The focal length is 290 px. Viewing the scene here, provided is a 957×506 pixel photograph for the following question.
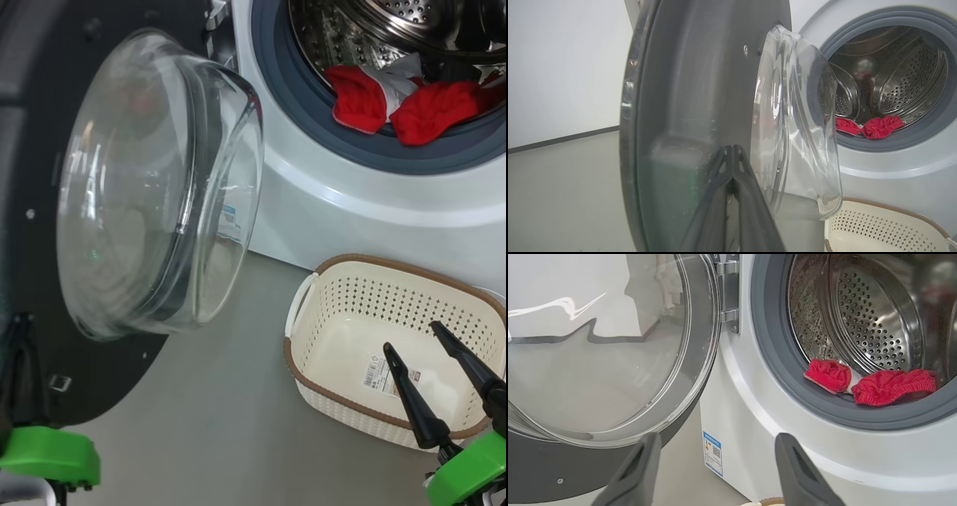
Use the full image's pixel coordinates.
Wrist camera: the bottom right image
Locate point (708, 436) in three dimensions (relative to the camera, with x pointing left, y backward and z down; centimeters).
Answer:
(5.8, -68.4, 13.4)

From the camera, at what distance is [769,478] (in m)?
0.56

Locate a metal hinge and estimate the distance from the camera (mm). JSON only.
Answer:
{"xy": [732, 282], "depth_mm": 502}

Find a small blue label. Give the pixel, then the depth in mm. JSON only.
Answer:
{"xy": [712, 454], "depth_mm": 700}

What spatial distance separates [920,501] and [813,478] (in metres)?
0.37

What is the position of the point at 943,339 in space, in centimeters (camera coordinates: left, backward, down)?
(-42.8, -63.0, -8.1)

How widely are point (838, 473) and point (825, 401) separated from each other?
113mm

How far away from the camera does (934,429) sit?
1.145ft

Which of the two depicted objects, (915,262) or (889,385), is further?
(915,262)

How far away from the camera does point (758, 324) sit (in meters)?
0.50

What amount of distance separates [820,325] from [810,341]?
0.221 ft

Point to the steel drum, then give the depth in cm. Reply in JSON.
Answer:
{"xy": [880, 318], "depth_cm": 72.2}

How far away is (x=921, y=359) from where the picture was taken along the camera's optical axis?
26.54 inches

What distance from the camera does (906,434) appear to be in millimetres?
373

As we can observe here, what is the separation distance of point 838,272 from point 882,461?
0.53 m

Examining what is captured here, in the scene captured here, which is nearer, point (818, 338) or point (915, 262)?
point (915, 262)

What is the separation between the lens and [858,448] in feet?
1.40

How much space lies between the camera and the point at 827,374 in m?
0.49

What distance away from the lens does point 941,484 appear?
0.34 metres
